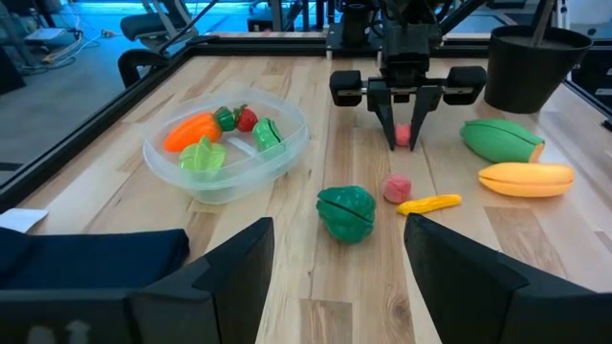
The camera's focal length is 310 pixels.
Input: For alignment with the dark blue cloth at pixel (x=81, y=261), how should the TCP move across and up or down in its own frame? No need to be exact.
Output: 20 centimetres left / 10 centimetres down
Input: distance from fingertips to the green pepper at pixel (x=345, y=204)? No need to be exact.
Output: ~15 centimetres
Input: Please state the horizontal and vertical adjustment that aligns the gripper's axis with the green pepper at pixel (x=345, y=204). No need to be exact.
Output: 2 centimetres right / 6 centimetres down
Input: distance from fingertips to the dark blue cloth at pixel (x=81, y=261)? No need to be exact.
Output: ~25 centimetres
